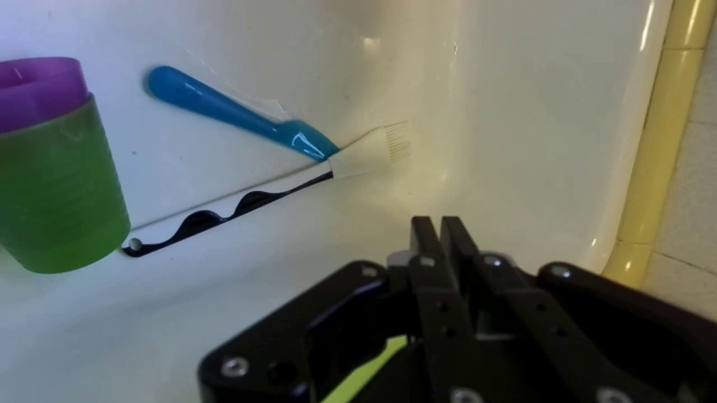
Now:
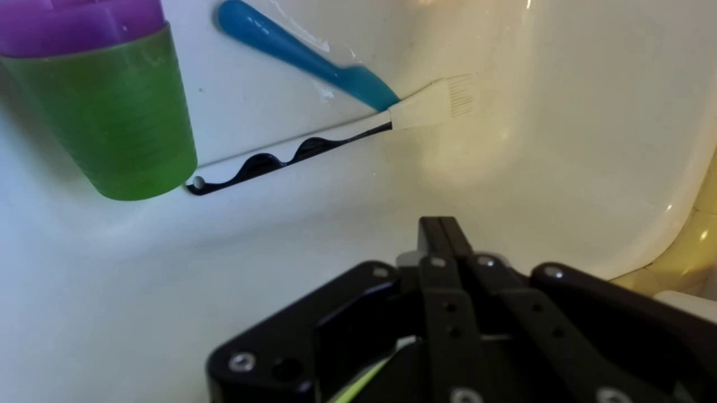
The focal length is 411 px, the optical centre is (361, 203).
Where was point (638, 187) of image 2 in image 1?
[565, 222]
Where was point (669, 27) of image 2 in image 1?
[575, 77]
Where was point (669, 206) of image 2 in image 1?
[594, 238]
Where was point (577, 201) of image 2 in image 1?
[513, 237]
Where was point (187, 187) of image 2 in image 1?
[123, 249]
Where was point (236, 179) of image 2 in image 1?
[175, 237]
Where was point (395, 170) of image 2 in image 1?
[340, 217]
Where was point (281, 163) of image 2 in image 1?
[221, 219]
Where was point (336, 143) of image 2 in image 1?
[277, 195]
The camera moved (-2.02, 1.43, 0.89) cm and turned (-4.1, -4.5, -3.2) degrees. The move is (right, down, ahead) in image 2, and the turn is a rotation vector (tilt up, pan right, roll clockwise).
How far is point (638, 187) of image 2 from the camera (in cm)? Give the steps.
In image 1: (565, 222)
Lens distortion: small
Without the rotation = (565, 222) rotated by (4.1, 4.5, 3.2) degrees = (606, 206)
Disparity in x = 606 - 638 = -32 px
Pixels from centre = 606 - 361 = 245 px
Depth = (focal length * move right - pixels from centre * move ahead) / disparity = (411 * (-2.02) - 245 * 0.89) / (-32) = (-830.22 - 218.05) / (-32) = -1048.27 / (-32) = 32.8 cm
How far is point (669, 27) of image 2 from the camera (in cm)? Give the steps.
In image 1: (575, 77)
Lens distortion: small
Without the rotation = (575, 77) rotated by (4.1, 4.5, 3.2) degrees = (632, 51)
Disparity in x = 632 - 669 = -37 px
Pixels from centre = 632 - 361 = 271 px
Depth = (focal length * move right - pixels from centre * move ahead) / disparity = (411 * (-2.02) - 271 * 0.89) / (-37) = (-830.22 - 241.19) / (-37) = -1071.41 / (-37) = 29.0 cm
